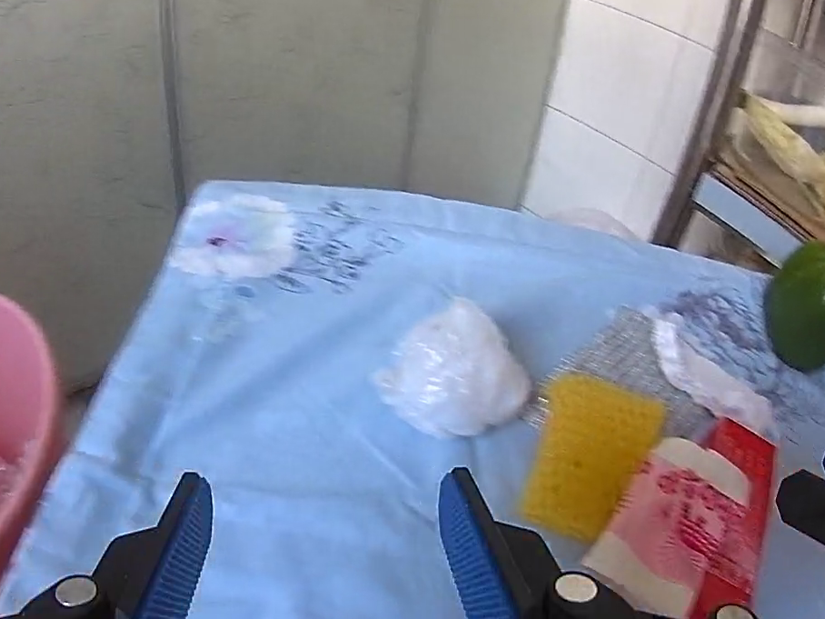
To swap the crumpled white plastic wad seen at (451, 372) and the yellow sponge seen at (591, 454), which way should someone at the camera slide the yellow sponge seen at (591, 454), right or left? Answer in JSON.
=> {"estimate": "left"}
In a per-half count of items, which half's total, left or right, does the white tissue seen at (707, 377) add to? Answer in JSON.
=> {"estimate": "right"}
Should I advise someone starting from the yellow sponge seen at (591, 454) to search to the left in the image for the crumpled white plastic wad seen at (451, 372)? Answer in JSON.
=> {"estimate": "yes"}
